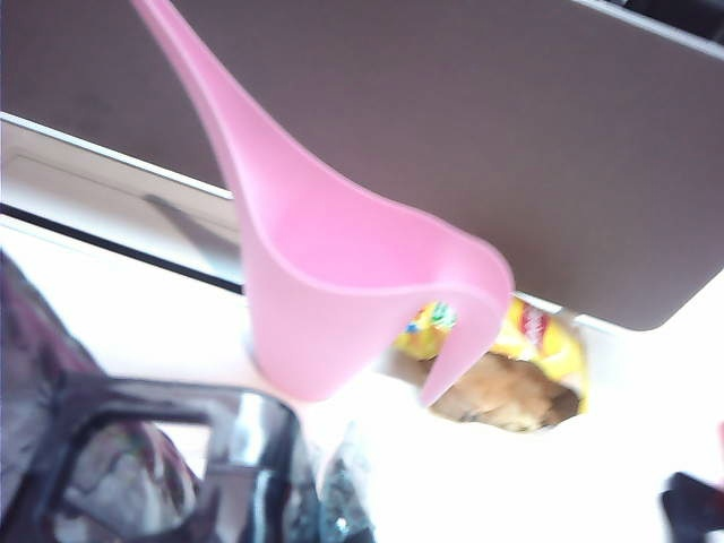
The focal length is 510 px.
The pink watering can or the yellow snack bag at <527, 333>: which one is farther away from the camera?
The yellow snack bag
